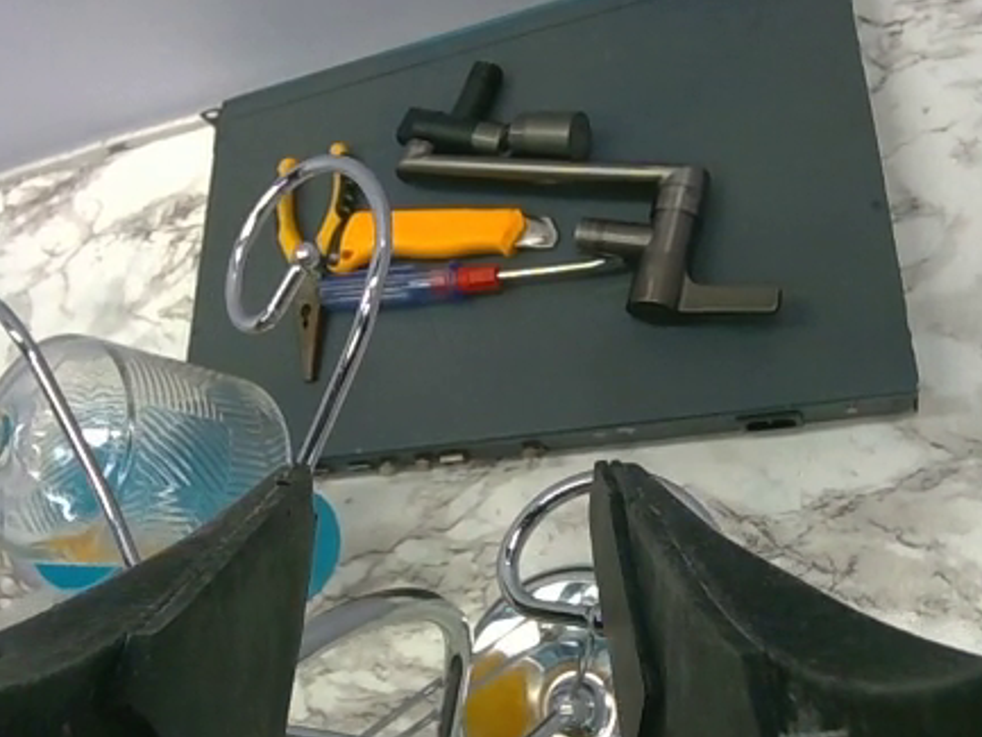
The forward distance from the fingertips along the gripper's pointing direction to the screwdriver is 29.1 cm.
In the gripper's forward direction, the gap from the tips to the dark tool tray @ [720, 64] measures 37.9 cm.
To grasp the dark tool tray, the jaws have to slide right.
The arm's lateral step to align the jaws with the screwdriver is 3.1 cm to the left.
